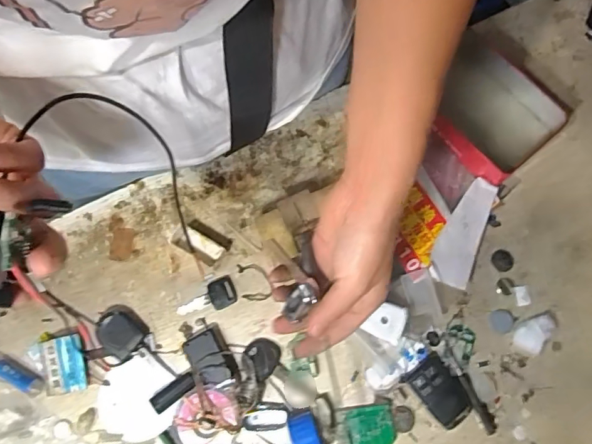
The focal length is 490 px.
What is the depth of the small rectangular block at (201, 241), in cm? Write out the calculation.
Edges: (176, 230), (222, 257)
Actual span across the line of sight ≈ 4.7 cm
Apparent span = √((222 - 176)² + (257 - 230)²) = 53 px
Distance from the camera = focal length · actual span / apparent span = 490 · 4.7 / 53 = 43.5 cm
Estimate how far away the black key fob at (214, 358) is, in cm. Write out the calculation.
Edges: (196, 331), (224, 385)
Actual span across the line of sight ≈ 4.9 cm
Apparent span = √((224 - 196)² + (385 - 331)²) = 61 px
Distance from the camera = focal length · actual span / apparent span = 490 · 4.9 / 61 = 39.4 cm
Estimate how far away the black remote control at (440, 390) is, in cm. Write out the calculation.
Edges: (418, 364), (465, 418)
Actual span across the line of sight ≈ 5.8 cm
Apparent span = √((465 - 418)² + (418 - 364)²) = 72 px
Distance from the camera = focal length · actual span / apparent span = 490 · 5.8 / 72 = 39.5 cm
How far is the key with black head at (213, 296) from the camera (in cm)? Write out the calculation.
Edges: (177, 311), (235, 287)
Actual span across the line of sight ≈ 5.4 cm
Apparent span = √((235 - 177)² + (311 - 287)²) = 63 px
Distance from the camera = focal length · actual span / apparent span = 490 · 5.4 / 63 = 42.0 cm
